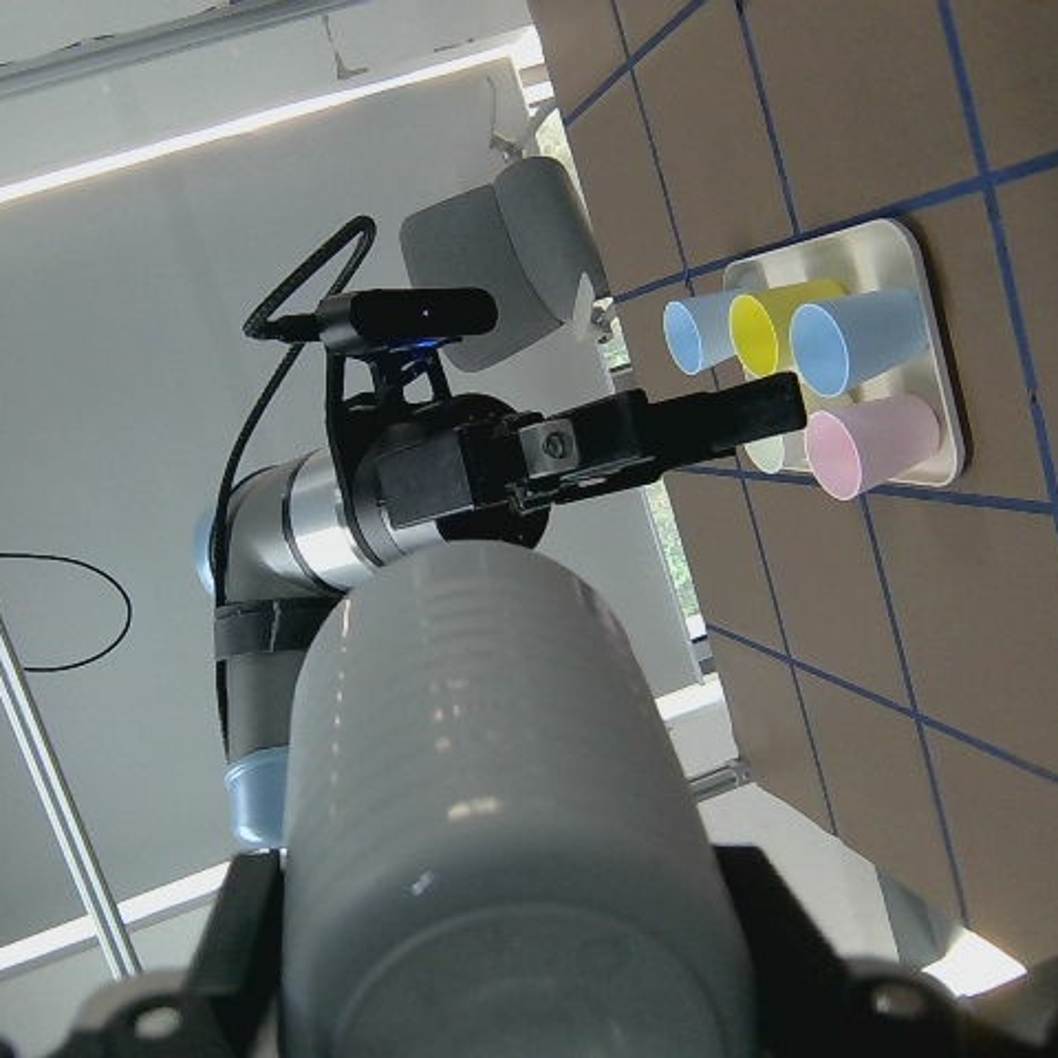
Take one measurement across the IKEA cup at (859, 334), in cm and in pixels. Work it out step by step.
Real span ≈ 6.7 cm
Edges: (851, 295), (868, 379)
Span in the image = sqrt((868 - 851)^2 + (379 - 295)^2) = 86 px
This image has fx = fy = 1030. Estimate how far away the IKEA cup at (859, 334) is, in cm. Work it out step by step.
Distance = focal length * real span / span in the image = 1030 * 6.7 / 86 = 80.2 cm
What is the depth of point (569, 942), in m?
0.118
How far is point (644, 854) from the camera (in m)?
0.121
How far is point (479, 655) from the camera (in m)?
0.154
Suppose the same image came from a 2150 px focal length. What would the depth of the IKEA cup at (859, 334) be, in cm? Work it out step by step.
Distance = focal length * real span / span in the image = 2150 * 6.7 / 86 = 167.5 cm
